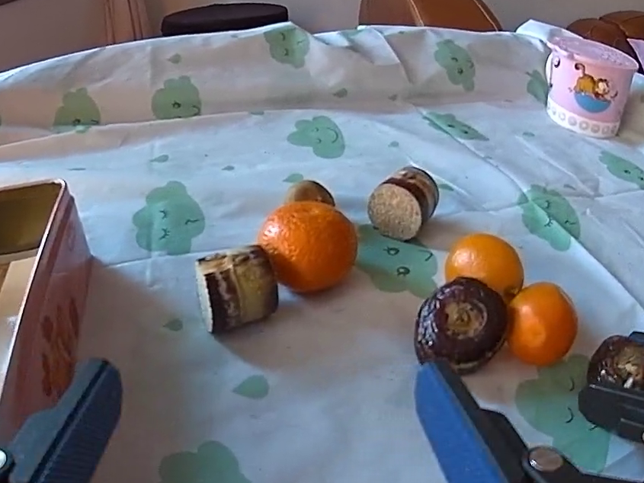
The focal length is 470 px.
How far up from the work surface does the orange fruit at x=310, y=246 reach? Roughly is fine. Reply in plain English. It stands 3 centimetres high.
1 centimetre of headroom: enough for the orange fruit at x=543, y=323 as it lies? No
